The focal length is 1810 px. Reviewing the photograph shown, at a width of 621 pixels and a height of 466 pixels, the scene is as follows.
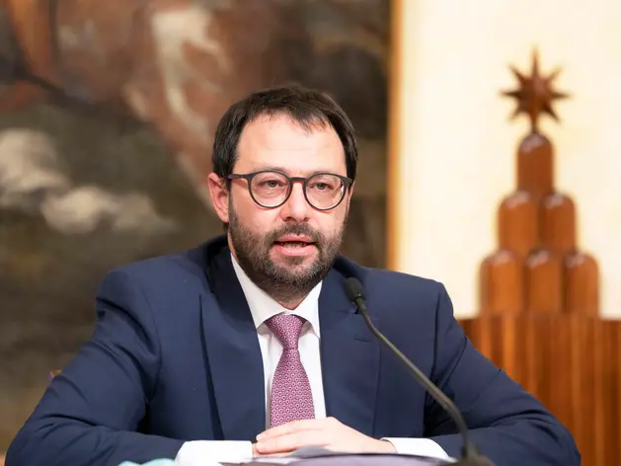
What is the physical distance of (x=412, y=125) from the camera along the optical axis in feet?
21.0

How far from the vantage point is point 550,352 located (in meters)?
5.80

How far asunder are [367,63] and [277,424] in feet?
9.44

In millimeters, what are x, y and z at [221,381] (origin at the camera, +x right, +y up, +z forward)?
(-174, -290, 3542)

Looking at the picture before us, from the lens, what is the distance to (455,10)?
21.2ft

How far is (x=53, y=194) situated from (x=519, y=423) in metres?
2.60

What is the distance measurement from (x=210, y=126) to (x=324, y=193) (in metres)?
2.40

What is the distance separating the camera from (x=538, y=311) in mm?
5957

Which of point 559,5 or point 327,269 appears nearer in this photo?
point 327,269

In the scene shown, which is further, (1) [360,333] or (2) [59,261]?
(2) [59,261]

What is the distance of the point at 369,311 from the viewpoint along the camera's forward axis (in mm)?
3909

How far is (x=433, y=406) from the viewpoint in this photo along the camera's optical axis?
395cm

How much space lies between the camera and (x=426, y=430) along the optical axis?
160 inches

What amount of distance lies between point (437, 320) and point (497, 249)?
7.18 feet

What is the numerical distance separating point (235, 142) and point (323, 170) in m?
0.27

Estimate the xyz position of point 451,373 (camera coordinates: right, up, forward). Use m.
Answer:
(0.30, -0.30, 3.90)

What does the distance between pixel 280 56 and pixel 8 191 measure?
1.07 meters

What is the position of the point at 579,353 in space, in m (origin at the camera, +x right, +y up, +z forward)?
(0.86, -0.39, 5.81)

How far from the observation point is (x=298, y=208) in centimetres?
358

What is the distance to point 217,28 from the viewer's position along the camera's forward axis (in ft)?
20.1
